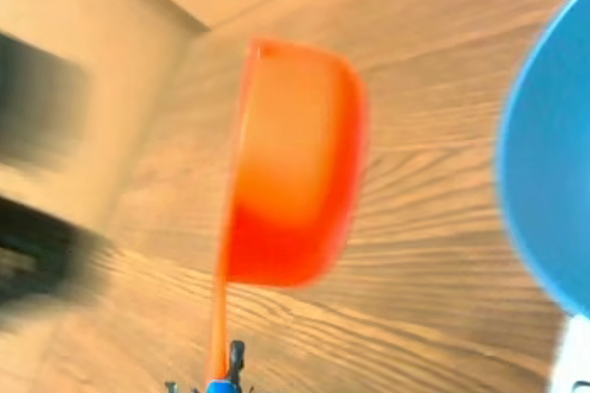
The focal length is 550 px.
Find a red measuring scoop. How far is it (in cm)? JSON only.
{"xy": [300, 134], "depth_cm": 11.5}
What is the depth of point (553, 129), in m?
0.208
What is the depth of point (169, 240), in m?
0.644
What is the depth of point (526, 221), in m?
0.185
